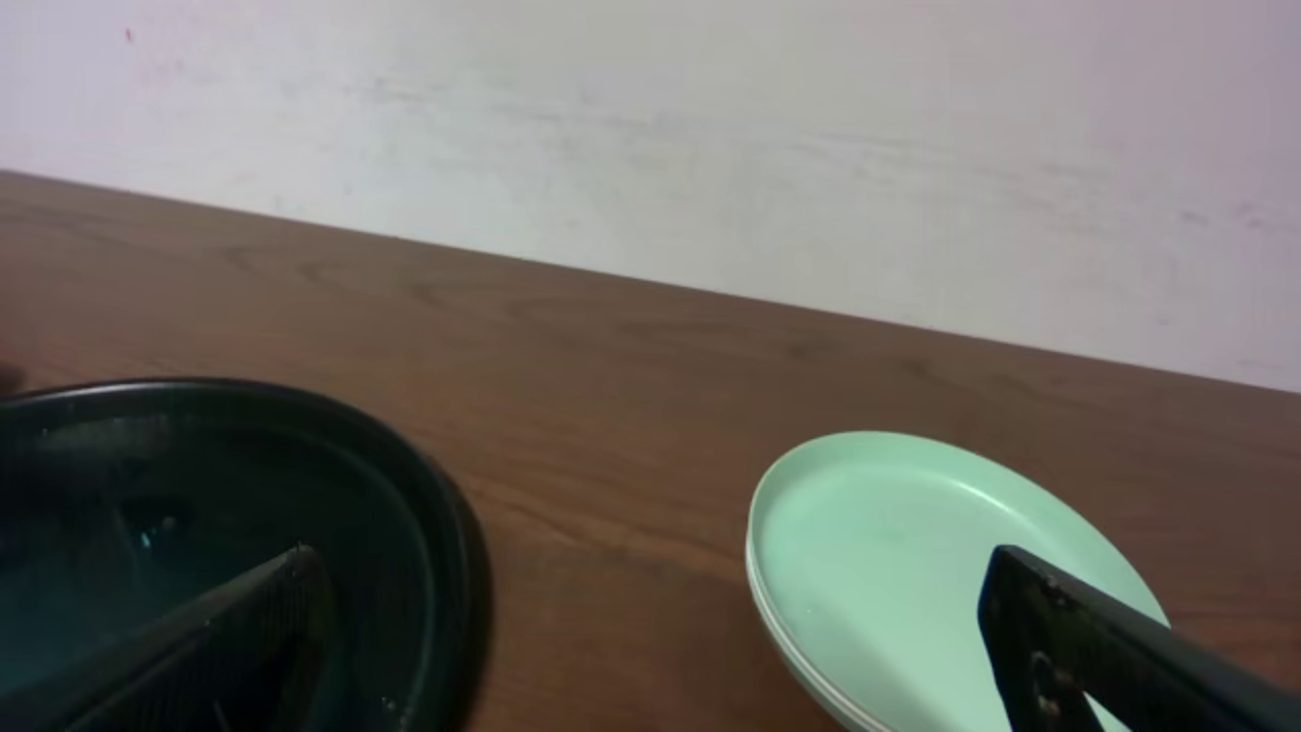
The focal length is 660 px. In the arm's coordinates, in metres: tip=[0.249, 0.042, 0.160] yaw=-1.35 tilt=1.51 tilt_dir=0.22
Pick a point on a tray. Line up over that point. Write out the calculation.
Tray: pixel (417, 539)
Where the gripper would land: below the image
Gap right in the image ≈ -0.103 m
Gap up in the image ≈ 0.171 m
Image right, in the arm's axes = (cos(yaw), sin(yaw)) = (cos(-1.35), sin(-1.35)) = (0.219, -0.976)
Image up, in the arm's axes = (-sin(yaw), cos(yaw)) = (0.976, 0.219)
Move = gap right * image right + gap up * image up = -0.103 * (0.219, -0.976) + 0.171 * (0.976, 0.219) = (0.144, 0.138) m
New position = tip + move = (0.249, 0.042) + (0.144, 0.138) = (0.393, 0.180) m
Length of the move = sqrt(0.144^2 + 0.138^2) = 0.199 m
Lined up already (within 0.02 m)? 0.199 >= 0.02, so no
